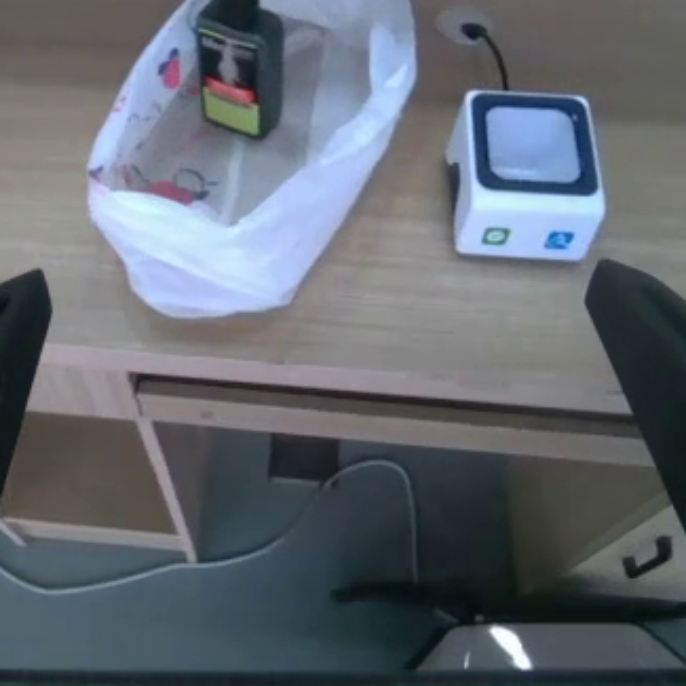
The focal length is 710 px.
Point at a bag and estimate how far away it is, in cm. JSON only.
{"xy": [188, 241], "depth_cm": 43.3}
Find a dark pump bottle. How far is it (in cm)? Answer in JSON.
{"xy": [239, 30], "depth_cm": 52.3}
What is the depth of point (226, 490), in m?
1.17
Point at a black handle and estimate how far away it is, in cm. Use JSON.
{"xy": [661, 558], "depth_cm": 76.1}
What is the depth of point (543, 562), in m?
0.98
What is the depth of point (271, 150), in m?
0.59
